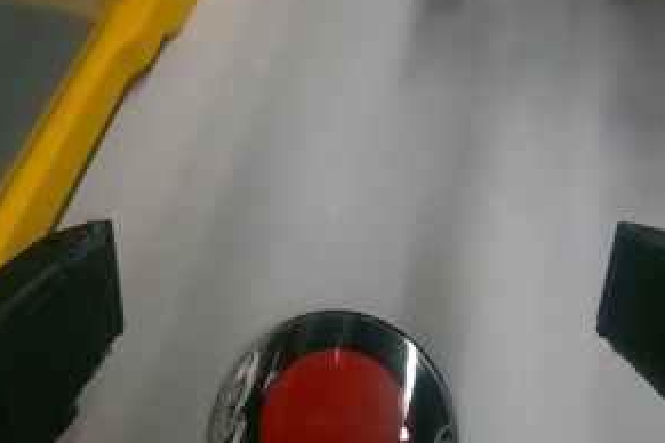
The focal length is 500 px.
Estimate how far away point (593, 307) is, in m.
0.148
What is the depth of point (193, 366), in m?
0.142
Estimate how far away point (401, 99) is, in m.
0.185
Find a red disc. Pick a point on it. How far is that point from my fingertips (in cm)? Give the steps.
Where the fingertips would meet: at (360, 234), depth ≈ 11.2 cm
Red disc: at (337, 425), depth ≈ 12.7 cm
Ahead = object depth - fingertip depth = 12.7 - 11.2 = 1.5 cm
Right of the fingertips ≈ -0.5 cm
Down from the fingertips ≈ 5.0 cm
Straight-line distance = sqrt(ahead^2 + right^2 + down^2) = sqrt(1.5^2 + (-0.5)^2 + 5.0^2) = 5.2 cm
